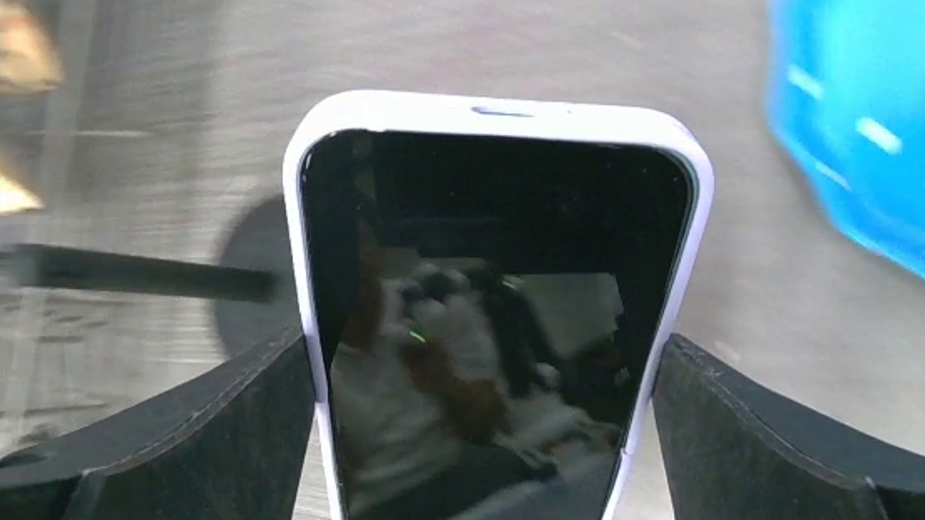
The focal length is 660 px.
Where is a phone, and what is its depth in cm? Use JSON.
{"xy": [495, 251], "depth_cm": 12.2}
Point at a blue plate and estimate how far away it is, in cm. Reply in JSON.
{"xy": [900, 86], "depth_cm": 24.9}
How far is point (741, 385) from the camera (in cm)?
10.7
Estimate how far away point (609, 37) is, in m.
0.315
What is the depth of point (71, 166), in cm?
49.2
